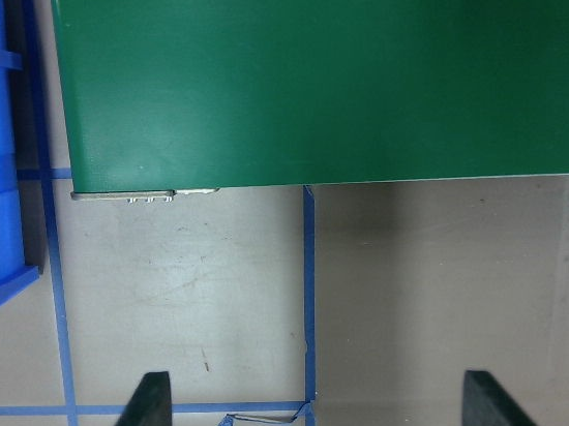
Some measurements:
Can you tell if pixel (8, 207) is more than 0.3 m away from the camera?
Yes.

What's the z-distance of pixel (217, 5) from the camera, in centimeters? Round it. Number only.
35

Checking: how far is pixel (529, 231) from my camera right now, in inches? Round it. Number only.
18

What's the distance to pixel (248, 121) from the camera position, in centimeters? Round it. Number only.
36

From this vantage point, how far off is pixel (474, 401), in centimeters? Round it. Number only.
14

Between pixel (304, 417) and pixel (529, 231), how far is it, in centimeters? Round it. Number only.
29

